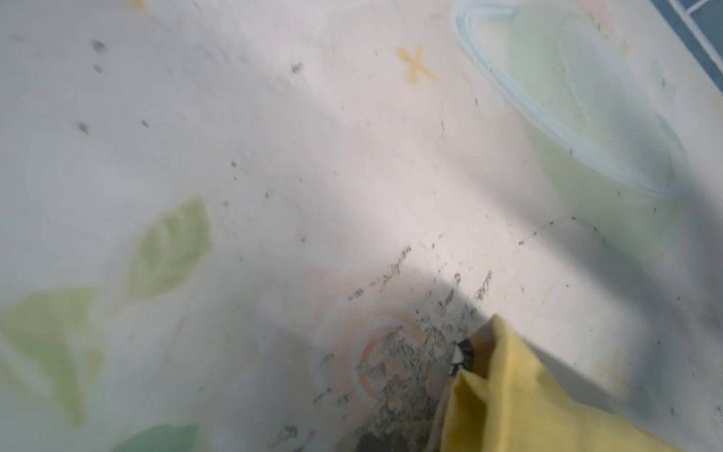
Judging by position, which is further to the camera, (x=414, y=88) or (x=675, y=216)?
(x=675, y=216)

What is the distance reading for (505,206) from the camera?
0.162m

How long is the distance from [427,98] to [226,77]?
89mm

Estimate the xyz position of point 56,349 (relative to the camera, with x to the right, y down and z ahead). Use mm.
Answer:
(-73, 28, 82)

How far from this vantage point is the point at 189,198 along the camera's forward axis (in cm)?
10.3

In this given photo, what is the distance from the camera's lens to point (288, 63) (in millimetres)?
133

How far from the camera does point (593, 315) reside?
0.168m

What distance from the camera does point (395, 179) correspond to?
138 millimetres

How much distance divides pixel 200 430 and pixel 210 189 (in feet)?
0.211

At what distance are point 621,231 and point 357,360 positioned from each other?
199mm

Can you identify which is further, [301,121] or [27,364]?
[301,121]

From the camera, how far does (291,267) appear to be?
0.110 metres

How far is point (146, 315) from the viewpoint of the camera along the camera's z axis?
0.298 feet

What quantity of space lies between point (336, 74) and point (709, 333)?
301 mm

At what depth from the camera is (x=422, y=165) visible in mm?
146

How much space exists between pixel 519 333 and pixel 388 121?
107mm

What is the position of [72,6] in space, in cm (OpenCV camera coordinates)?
(-8.4, -6.0, 10.7)

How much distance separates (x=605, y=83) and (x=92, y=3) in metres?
0.310

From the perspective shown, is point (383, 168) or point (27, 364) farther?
point (383, 168)

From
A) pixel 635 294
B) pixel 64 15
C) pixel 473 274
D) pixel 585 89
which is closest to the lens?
pixel 64 15

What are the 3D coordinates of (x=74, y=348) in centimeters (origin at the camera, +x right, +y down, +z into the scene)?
(-7.0, 2.8, 8.4)

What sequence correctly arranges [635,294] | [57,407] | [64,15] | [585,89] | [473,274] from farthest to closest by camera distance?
[585,89]
[635,294]
[473,274]
[64,15]
[57,407]

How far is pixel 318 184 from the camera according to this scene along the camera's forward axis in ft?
0.403
